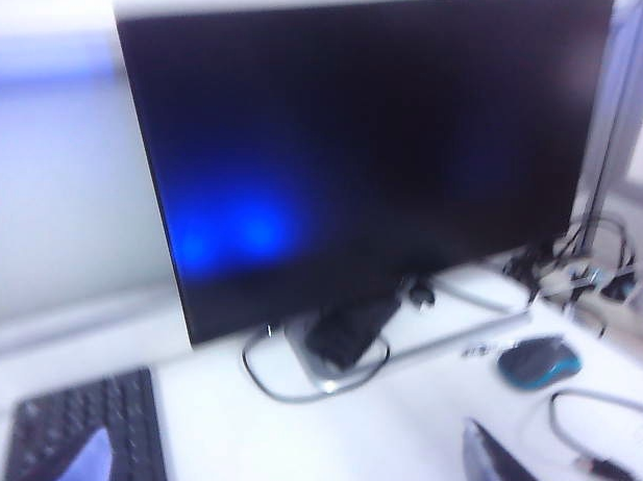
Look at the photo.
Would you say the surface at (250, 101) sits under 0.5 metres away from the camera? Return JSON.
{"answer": true}

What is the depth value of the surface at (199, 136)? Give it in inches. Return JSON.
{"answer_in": 17}

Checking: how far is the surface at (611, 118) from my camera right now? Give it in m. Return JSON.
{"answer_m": 0.78}

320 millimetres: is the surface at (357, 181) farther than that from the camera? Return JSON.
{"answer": true}

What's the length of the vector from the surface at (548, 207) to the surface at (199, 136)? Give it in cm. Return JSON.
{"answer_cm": 47}

